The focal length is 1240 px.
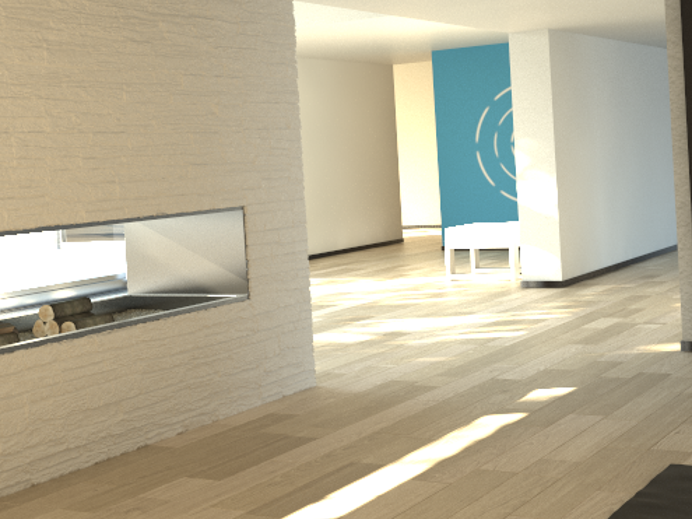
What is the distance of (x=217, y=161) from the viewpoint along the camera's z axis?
5.21m

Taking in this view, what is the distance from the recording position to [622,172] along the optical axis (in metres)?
10.8

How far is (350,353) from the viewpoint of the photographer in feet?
22.4

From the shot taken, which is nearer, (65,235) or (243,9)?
(243,9)

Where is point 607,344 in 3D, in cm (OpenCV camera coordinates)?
(138, 45, 668)

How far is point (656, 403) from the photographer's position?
512cm

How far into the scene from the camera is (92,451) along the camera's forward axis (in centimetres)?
454

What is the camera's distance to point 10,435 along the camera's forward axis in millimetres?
4171

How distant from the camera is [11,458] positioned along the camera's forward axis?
4.18 meters

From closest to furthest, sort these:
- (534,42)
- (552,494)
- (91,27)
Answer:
(552,494)
(91,27)
(534,42)

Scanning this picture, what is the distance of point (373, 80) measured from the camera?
583 inches

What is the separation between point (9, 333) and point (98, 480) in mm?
665

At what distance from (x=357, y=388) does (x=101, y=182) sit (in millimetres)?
1776

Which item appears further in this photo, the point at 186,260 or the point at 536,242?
the point at 536,242

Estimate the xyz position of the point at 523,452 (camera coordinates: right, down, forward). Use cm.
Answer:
(62, 67, 441)

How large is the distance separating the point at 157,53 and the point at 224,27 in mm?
501

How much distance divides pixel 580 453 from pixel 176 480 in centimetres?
139

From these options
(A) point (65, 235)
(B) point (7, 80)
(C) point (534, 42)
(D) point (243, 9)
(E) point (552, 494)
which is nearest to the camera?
(E) point (552, 494)

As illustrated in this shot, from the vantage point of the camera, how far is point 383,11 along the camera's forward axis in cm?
757

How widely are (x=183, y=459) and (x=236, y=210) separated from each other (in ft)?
4.21

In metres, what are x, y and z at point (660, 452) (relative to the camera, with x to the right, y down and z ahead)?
(1.07, 0.65, 4.32)

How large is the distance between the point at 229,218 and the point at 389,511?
6.62 ft

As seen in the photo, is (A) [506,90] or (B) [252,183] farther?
(A) [506,90]
